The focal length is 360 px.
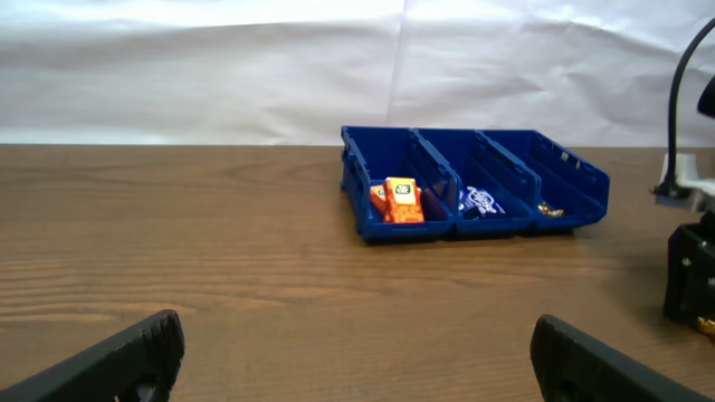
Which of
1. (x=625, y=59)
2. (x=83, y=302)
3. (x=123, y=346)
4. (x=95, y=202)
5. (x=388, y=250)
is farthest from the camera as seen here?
(x=625, y=59)

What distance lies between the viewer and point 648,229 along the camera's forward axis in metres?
0.48

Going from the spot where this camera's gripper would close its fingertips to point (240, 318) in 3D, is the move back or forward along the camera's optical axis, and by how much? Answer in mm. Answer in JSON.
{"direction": "forward", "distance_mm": 207}

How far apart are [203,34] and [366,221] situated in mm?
366

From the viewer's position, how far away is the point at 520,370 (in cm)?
28.5

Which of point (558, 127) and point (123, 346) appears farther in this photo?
point (558, 127)

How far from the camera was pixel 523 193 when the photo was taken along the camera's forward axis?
0.42m

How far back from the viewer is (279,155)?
58.1 cm

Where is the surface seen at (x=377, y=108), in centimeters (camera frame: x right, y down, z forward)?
(4.6, -15.6, 60.8)

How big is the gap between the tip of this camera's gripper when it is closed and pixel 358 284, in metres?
0.26

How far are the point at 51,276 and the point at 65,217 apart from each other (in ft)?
0.33

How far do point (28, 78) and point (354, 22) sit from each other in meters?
0.47

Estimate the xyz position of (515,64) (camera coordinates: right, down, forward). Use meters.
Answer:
(0.282, -0.235, 0.613)

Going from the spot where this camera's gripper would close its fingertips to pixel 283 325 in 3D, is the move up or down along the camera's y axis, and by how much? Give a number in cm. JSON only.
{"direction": "down", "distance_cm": 6.7}

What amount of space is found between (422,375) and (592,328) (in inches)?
6.91

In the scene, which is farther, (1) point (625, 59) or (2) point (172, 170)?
(1) point (625, 59)

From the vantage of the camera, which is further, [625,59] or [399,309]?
[625,59]

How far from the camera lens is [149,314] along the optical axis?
0.30 meters

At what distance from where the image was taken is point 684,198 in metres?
0.33

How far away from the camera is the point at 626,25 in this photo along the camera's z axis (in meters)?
0.61

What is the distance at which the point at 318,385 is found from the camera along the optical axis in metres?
0.26

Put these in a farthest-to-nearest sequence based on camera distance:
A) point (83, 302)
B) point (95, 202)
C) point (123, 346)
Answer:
point (95, 202) → point (83, 302) → point (123, 346)

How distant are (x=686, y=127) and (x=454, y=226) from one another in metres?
0.73

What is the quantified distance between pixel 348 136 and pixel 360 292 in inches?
7.73

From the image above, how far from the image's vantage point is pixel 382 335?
303 millimetres

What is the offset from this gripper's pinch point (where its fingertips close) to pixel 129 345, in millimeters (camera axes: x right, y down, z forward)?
(-49, -4, -18)

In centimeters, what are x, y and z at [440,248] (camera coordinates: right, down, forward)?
(10.3, 5.3, 41.0)
